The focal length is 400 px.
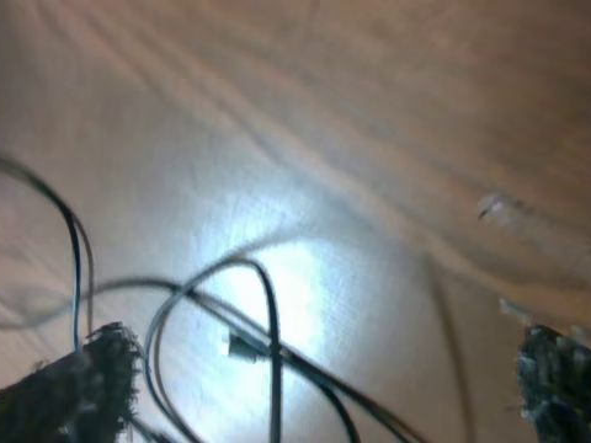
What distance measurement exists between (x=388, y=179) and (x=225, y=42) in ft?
0.40

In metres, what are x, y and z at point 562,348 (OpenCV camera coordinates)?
(0.055, 0.026, 0.079)

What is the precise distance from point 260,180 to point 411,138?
0.09 m

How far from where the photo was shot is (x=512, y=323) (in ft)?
0.69

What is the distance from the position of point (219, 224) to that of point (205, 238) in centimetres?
1.6

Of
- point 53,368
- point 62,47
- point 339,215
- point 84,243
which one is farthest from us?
point 84,243

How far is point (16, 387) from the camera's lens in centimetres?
6.9

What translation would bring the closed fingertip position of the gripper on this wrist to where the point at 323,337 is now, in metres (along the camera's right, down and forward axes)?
(0.013, 0.040, 0.160)

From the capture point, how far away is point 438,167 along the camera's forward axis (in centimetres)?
20.5

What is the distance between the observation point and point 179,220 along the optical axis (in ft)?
0.90

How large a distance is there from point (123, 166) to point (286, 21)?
148mm

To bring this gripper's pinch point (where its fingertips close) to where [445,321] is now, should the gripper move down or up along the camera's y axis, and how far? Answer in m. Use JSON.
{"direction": "down", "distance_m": 0.023}

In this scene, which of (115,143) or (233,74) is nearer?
(233,74)

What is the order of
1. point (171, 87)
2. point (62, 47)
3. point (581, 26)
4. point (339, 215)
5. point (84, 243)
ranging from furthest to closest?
point (84, 243) > point (62, 47) > point (171, 87) > point (339, 215) > point (581, 26)

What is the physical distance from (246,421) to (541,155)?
0.26 m

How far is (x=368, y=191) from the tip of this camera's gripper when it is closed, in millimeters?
141

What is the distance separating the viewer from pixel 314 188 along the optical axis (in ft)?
0.77

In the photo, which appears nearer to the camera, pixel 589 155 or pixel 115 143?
pixel 589 155

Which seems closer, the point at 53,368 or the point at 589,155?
the point at 53,368

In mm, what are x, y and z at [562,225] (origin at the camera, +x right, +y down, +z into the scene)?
(132, 2, 190)

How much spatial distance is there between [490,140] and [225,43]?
0.16 m

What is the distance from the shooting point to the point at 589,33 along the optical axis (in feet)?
0.55

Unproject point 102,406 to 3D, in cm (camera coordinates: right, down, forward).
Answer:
(-4.1, 4.0, 8.7)

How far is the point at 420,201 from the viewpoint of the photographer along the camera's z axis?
0.697ft

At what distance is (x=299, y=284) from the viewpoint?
0.825ft

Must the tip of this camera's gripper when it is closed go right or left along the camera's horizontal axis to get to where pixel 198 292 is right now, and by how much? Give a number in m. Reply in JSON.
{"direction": "left", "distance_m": 0.072}

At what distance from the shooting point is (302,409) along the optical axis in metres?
0.27
